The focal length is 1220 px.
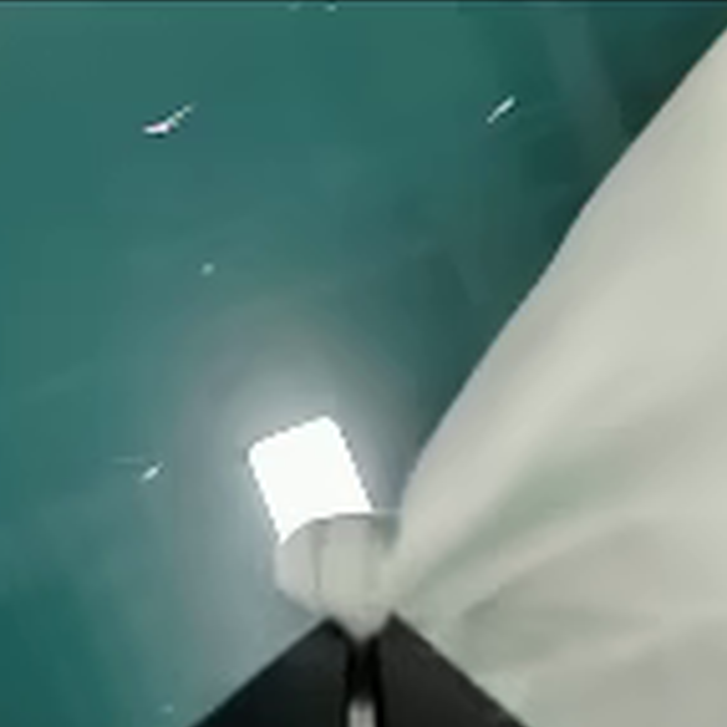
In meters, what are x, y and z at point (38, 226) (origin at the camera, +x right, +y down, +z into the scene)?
(-0.077, -0.033, 0.294)

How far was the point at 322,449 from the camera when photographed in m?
0.282

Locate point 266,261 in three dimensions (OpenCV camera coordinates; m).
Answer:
(-0.022, -0.024, 0.287)

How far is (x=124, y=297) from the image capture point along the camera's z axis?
0.953 feet

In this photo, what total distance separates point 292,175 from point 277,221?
0.44 inches

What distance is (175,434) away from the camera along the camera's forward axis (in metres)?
0.287

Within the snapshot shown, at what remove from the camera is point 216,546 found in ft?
0.931

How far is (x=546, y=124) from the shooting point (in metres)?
0.281

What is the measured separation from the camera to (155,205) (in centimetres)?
29.1

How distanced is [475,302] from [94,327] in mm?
90

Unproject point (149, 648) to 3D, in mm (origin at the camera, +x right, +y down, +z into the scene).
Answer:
(-50, 67, 284)

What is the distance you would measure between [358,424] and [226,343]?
0.037m

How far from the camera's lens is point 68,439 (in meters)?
0.290

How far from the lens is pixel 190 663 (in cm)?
28.3

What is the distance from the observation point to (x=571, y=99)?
0.920 ft

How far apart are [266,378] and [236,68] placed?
7.3cm

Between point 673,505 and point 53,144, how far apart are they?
0.166m

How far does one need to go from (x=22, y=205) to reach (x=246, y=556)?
9.9cm
